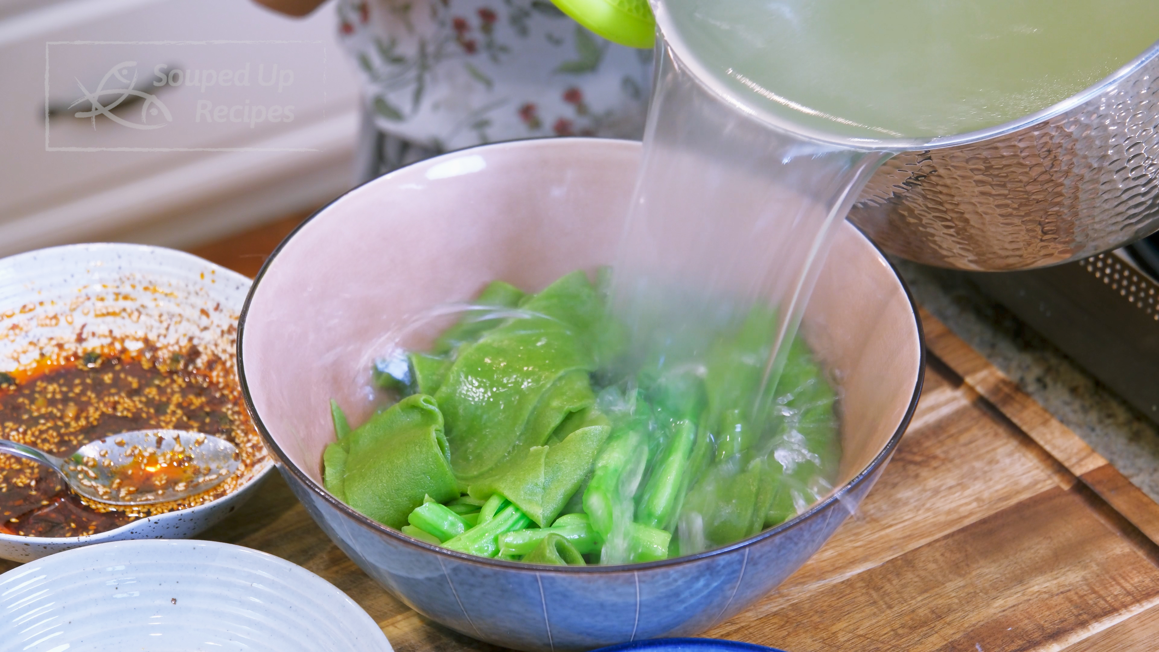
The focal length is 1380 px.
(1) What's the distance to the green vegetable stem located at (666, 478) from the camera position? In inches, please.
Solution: 18.0 inches
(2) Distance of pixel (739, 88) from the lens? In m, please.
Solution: 0.444 meters
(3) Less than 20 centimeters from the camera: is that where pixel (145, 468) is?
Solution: no
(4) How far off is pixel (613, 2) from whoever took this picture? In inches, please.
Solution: 18.7 inches
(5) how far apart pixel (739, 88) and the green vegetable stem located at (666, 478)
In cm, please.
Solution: 12.9 centimeters
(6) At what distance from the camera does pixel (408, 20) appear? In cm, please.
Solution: 66.0 centimeters
